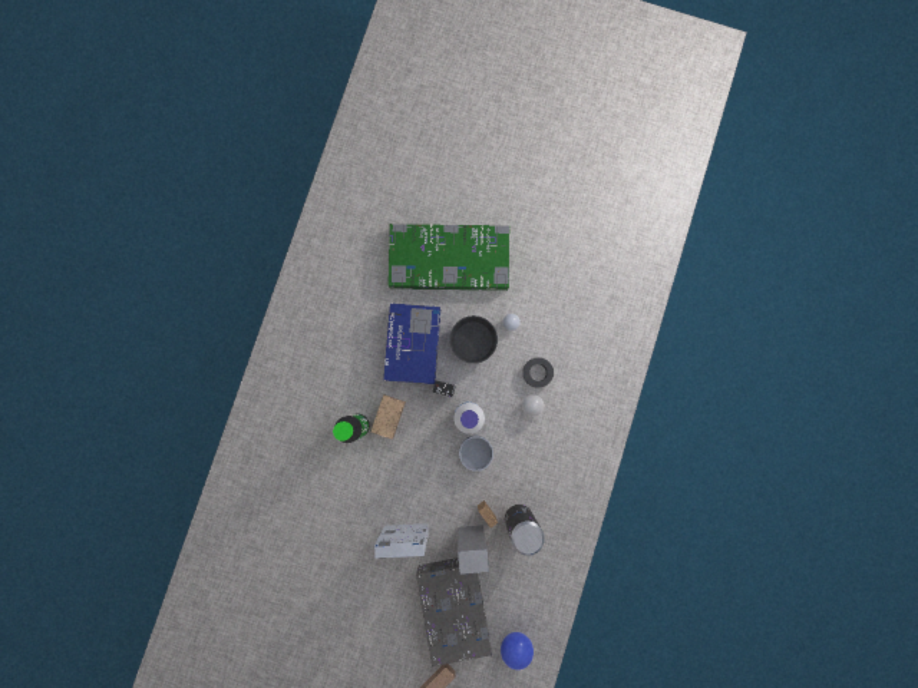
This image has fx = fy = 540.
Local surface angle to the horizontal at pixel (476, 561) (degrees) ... 0
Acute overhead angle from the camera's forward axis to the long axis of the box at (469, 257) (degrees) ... 88
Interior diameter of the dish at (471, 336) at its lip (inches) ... 3.3
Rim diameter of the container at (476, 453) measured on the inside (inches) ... 2.2
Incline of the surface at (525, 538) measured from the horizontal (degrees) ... 0
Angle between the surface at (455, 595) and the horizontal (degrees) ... 0
